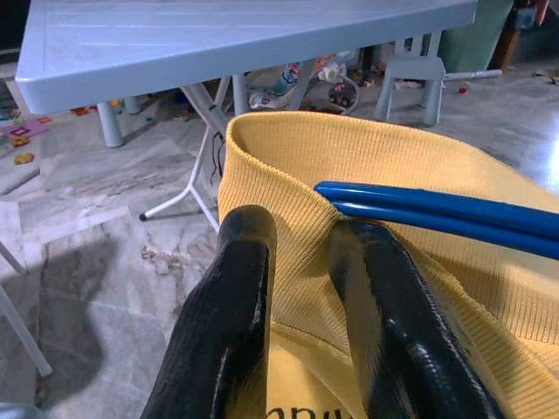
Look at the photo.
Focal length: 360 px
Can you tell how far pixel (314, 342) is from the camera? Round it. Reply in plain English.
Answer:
By my estimate, pixel (314, 342) is 11 centimeters from the camera.
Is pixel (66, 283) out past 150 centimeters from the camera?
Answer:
no
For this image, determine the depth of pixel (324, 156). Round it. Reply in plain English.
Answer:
Pixel (324, 156) appears at a camera distance of 12 centimeters.
